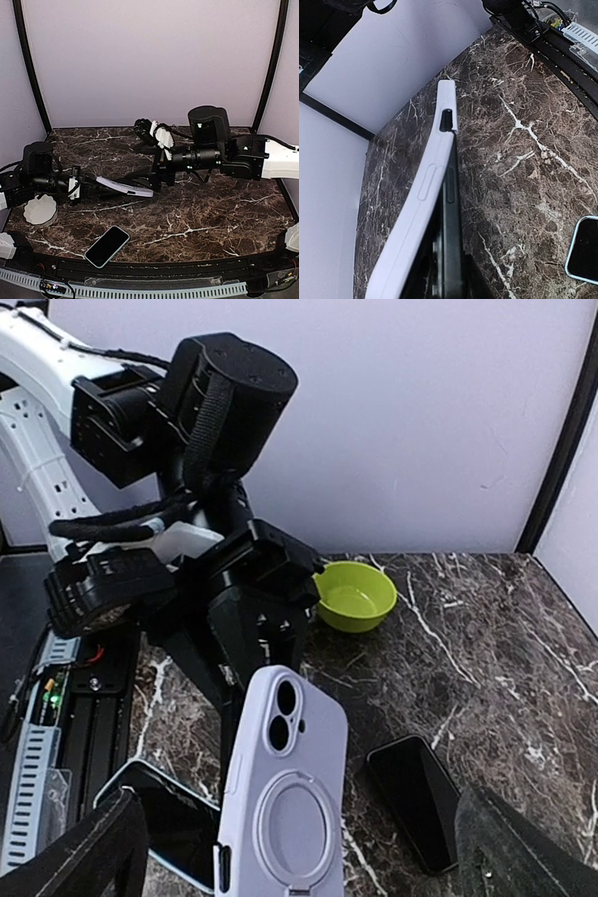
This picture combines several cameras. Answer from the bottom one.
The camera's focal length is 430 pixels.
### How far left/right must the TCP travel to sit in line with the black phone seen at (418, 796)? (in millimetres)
right 117 millimetres

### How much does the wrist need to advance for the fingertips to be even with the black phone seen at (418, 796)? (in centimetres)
20.1 centimetres

